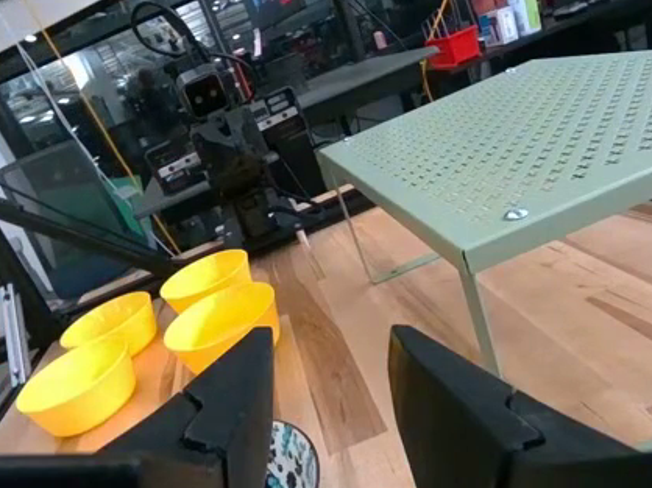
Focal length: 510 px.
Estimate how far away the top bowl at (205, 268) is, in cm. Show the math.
Actual size: about 11.4 cm
Opposite edges: (162, 298), (246, 260)
Apparent size = sqrt((246 - 162)^2 + (298 - 260)^2) = 92 px
Depth = focal length * actual size / apparent size = 510 * 11.4 / 92 = 63.2 cm
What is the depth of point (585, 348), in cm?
33.8
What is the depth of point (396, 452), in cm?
31.9
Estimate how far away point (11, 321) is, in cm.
71.2
